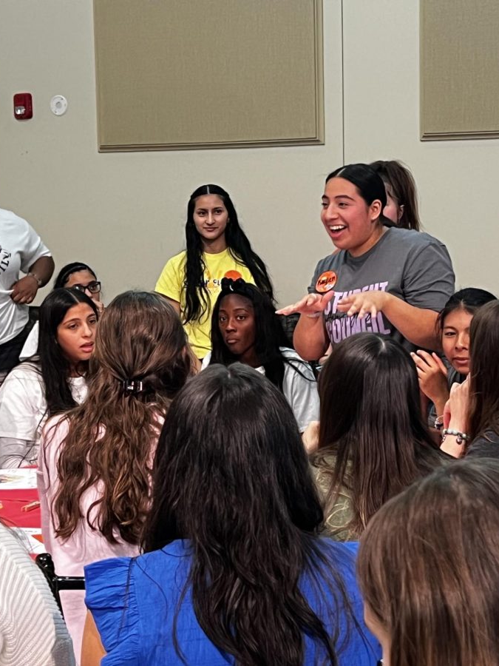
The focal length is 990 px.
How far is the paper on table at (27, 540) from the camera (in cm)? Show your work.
Edge pixels: (16, 527), (37, 555)
Actual size: about 9.0 cm
Apparent size = sqrt((37 - 16)^2 + (555 - 527)^2) = 35 px
Depth = focal length * actual size / apparent size = 990 * 9.0 / 35 = 254.6 cm
